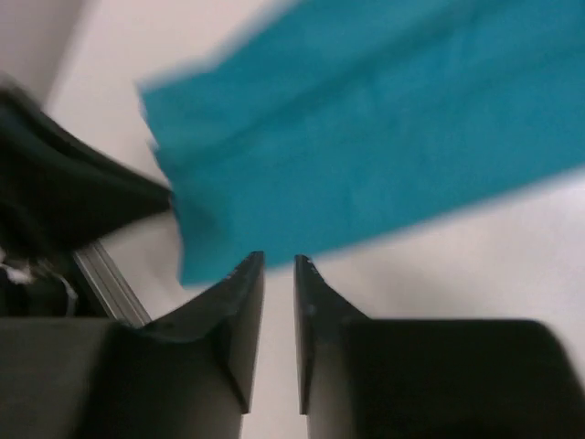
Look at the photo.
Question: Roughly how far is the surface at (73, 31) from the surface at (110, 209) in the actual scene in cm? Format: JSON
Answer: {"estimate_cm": 39.4}

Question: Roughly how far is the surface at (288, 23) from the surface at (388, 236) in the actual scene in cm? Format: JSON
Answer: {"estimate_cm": 19.8}

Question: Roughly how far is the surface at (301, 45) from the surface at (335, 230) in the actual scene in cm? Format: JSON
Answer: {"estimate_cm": 15.6}

